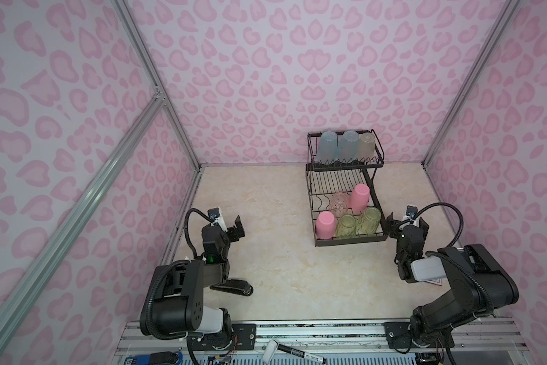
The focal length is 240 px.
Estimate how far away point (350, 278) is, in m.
0.868
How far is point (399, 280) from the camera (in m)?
0.865
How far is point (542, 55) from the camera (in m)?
0.677
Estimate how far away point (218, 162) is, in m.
1.255
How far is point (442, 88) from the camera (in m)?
0.965
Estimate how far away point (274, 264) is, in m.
0.907
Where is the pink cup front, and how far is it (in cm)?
(326, 221), 87.6 cm
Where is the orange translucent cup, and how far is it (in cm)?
(339, 201), 101.7 cm
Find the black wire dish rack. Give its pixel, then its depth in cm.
(345, 200), 103.9 cm
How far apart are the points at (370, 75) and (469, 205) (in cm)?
66.0
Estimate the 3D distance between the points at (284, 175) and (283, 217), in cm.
24.7
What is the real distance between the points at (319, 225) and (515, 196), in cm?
64.1
